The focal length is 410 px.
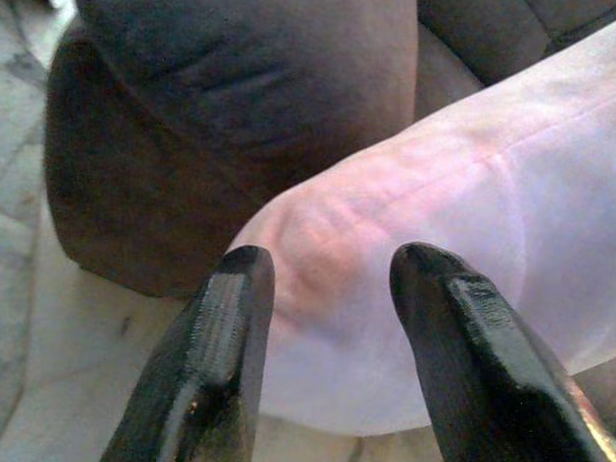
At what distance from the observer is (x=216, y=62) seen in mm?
194

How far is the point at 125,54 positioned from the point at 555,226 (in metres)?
0.197

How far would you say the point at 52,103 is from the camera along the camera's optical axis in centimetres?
29.5

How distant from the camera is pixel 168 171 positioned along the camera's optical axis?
0.325m

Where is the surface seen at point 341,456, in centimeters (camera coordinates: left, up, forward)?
(-6.7, -44.5, 80.7)

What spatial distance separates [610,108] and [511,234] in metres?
0.059

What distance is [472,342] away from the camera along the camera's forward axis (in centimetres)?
6.3

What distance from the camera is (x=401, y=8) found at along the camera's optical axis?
0.277 meters

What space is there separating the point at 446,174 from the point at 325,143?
4.04 inches

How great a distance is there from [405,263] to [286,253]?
0.051 meters

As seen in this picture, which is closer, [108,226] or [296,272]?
[296,272]

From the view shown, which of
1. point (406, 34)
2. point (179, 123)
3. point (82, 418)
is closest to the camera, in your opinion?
point (179, 123)

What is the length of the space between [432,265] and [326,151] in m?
0.162

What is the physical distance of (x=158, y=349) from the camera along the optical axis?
0.063 meters

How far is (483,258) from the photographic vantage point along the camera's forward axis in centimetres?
13.7

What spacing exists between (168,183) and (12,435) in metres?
0.458

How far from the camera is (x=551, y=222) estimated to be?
0.467 feet

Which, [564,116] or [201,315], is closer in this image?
[201,315]

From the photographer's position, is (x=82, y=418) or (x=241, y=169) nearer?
(x=241, y=169)

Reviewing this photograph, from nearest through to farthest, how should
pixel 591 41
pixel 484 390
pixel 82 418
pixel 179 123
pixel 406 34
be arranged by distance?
pixel 484 390 < pixel 591 41 < pixel 179 123 < pixel 406 34 < pixel 82 418

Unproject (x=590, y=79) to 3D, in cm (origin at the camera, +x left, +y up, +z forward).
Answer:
(-10.9, 5.9, 16.0)

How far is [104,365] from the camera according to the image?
2.057 feet

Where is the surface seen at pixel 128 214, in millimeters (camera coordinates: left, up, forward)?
(176, 16, 400)
